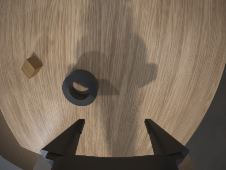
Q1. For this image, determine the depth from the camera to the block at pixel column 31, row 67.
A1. 5.6 in

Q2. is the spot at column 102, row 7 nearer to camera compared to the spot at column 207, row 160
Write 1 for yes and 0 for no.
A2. 1

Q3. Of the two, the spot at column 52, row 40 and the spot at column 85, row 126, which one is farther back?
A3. the spot at column 85, row 126

